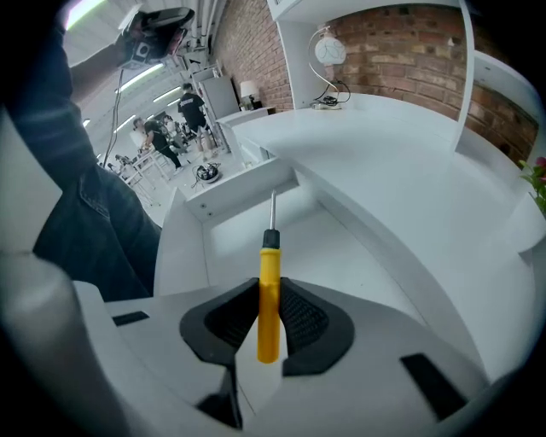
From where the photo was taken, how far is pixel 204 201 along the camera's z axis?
30.1 centimetres

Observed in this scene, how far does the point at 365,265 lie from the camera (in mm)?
183

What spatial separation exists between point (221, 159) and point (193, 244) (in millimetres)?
2779

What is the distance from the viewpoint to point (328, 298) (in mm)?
71

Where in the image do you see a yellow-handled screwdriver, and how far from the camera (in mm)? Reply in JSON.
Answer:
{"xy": [269, 298], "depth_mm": 100}

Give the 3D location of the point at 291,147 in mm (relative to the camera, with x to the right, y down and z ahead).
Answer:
(33, -129, 216)

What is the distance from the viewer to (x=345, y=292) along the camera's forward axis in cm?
16.7

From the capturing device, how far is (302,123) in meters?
0.33

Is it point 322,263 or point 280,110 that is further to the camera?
point 280,110

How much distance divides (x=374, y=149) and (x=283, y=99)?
1.38 m

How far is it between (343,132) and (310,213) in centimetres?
19.6

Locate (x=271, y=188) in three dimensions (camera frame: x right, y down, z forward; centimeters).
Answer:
(-0.4, -8.5, 36.4)

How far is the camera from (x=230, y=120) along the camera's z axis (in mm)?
1151

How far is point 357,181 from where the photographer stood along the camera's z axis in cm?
12.4

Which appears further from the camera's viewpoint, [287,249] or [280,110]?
[280,110]

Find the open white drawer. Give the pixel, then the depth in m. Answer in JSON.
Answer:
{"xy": [217, 247], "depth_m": 0.277}

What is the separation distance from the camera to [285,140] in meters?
0.25

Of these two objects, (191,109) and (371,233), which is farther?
(191,109)
